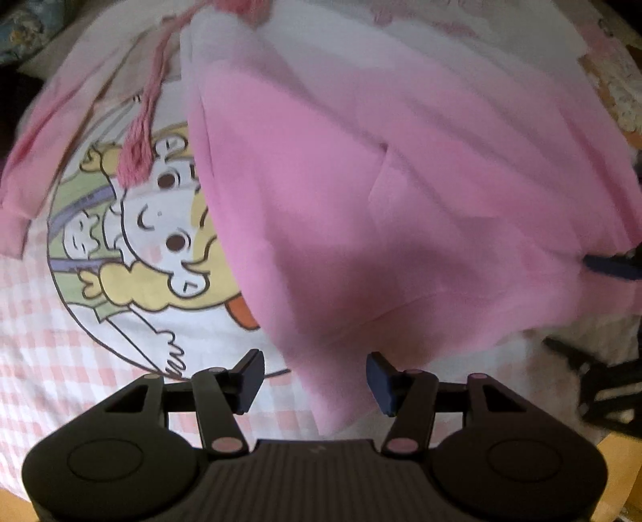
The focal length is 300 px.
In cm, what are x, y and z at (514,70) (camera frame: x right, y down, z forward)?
(17.5, -20.0, 18.4)

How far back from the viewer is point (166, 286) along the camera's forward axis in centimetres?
19.7

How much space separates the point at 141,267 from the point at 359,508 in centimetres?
21.9

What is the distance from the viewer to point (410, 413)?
7.6cm

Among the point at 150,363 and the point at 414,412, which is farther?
the point at 150,363

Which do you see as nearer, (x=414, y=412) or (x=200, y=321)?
(x=414, y=412)

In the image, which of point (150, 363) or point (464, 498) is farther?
point (150, 363)

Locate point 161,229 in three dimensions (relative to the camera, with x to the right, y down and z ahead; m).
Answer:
(-0.121, -0.042, 0.196)

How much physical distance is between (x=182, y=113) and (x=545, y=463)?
0.935 feet

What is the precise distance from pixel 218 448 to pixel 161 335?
16.7 cm

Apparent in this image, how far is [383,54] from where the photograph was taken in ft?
0.582

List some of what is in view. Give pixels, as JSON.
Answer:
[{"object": "checked bed sheet", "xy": [48, 361]}]

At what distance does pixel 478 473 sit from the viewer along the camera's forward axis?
0.049 metres

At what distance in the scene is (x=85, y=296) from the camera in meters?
0.196

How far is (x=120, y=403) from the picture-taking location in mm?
76

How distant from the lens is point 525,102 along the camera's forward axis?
7.31 inches

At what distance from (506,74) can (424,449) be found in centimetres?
29.3

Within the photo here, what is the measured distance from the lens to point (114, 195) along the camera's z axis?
19.5cm
